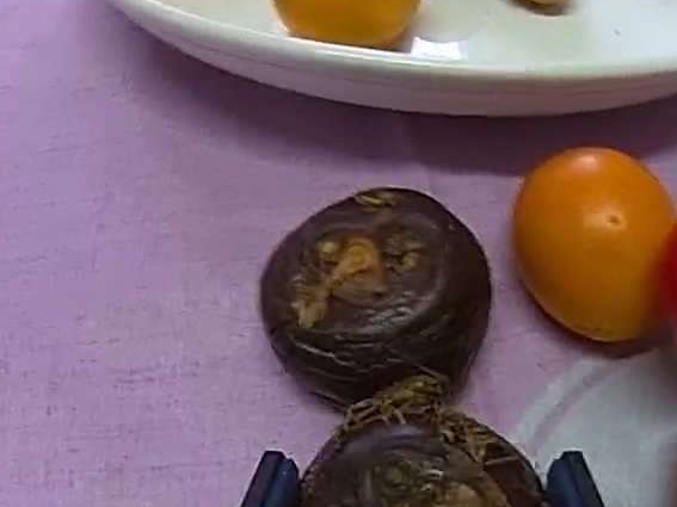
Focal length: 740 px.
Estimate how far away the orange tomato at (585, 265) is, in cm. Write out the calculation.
Real size ~ 3.6 cm
Endpoints: (573, 332), (606, 150)
Apparent size = sqrt((606 - 573)**2 + (332 - 150)**2) = 185 px
Depth = focal length * real size / apparent size = 740 * 3.6 / 185 = 14.4 cm
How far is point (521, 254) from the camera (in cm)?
14.5
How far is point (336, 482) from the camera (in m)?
0.11
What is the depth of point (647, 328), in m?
0.14
